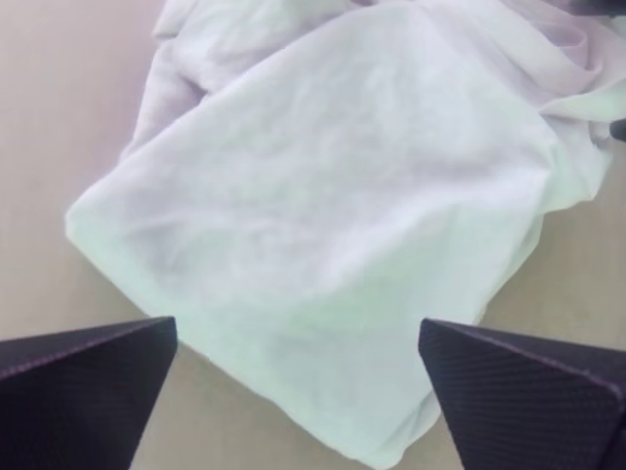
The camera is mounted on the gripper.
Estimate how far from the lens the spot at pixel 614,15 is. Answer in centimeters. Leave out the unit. 16.1
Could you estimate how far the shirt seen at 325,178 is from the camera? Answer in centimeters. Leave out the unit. 14.3
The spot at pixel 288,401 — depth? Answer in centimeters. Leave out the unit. 15.2
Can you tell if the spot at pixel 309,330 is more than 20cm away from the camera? no
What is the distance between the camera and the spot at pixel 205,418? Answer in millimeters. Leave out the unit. 161
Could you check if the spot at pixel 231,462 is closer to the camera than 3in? no
